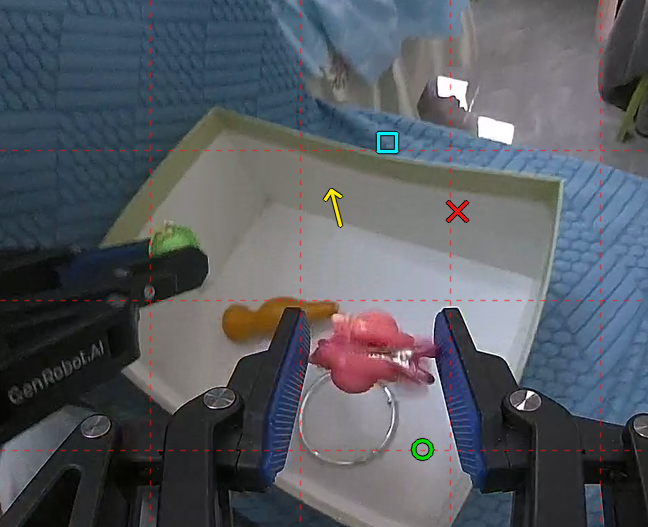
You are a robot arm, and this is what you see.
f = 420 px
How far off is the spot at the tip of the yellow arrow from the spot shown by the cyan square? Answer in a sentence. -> It comes to 0.113 meters.
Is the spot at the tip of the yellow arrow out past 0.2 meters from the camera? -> yes
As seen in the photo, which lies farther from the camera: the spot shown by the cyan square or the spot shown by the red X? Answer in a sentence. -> The spot shown by the cyan square is the more distant one.
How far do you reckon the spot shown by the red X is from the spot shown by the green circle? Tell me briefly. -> About 0.146 meters apart.
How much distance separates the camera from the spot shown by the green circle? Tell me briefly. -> Somewhere near 0.236 meters.
